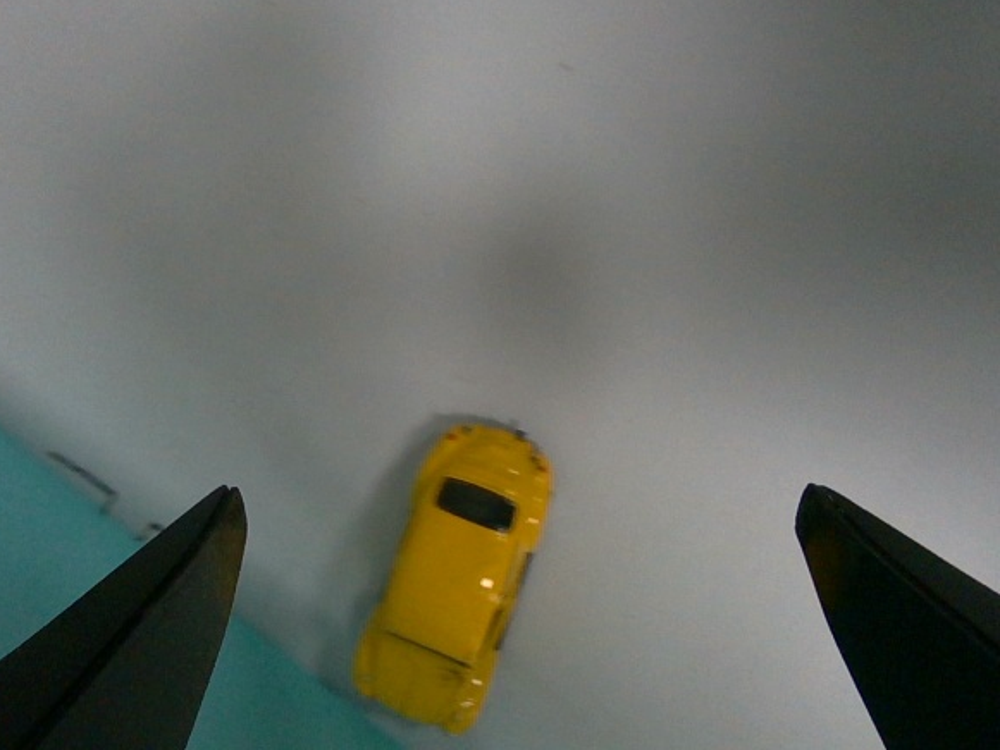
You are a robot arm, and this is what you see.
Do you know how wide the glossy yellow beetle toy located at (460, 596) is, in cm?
4.0 centimetres.

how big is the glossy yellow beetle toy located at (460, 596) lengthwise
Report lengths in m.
0.096 metres.

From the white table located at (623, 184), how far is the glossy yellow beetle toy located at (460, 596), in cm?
14.8 centimetres.

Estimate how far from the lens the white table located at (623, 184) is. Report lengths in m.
0.241 metres.

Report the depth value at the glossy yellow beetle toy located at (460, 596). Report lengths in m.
0.207 metres.

